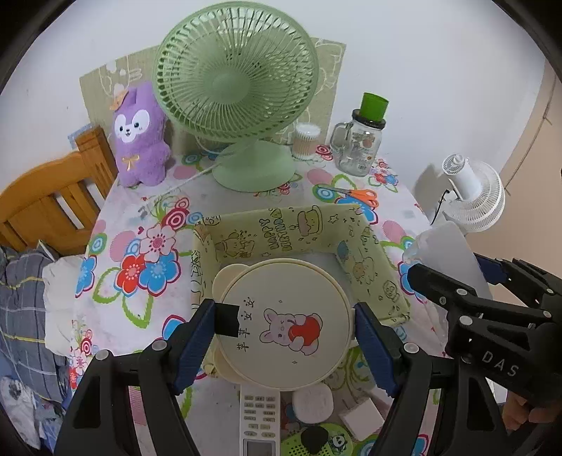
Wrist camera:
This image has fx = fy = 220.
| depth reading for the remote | 17 centimeters. |
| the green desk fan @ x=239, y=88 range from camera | 20 centimeters. |
